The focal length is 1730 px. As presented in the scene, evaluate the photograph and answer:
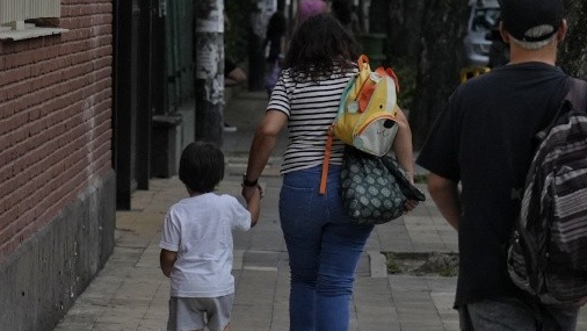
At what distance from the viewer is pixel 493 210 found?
497 centimetres

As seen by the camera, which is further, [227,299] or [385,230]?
[385,230]

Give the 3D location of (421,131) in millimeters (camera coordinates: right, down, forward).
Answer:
(1493, -392, 20160)

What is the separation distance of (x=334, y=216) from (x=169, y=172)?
31.4 ft

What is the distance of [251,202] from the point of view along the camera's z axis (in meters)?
7.17

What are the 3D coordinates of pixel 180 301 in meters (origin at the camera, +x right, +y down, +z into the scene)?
(-0.46, 0.55, 7.04)

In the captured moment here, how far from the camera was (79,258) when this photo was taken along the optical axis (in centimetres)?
970

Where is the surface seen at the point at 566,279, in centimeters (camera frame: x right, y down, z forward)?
(76, 32, 481)

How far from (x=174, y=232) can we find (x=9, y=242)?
958 millimetres

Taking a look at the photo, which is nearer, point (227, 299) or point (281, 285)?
point (227, 299)

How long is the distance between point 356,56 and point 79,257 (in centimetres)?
302

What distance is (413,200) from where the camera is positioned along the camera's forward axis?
698 cm

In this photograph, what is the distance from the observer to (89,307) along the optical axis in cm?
946

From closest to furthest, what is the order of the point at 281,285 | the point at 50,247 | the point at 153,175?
1. the point at 50,247
2. the point at 281,285
3. the point at 153,175

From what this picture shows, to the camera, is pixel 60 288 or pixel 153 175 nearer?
pixel 60 288

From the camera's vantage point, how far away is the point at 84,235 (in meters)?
9.90

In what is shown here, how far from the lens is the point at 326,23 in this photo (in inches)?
280

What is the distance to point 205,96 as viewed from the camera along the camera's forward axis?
16333 millimetres

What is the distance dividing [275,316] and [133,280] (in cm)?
141

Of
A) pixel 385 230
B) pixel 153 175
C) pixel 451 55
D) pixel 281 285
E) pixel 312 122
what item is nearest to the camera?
pixel 312 122

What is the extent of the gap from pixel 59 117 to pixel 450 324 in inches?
92.2

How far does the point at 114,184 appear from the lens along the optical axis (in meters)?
11.5

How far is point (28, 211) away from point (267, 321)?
168 centimetres
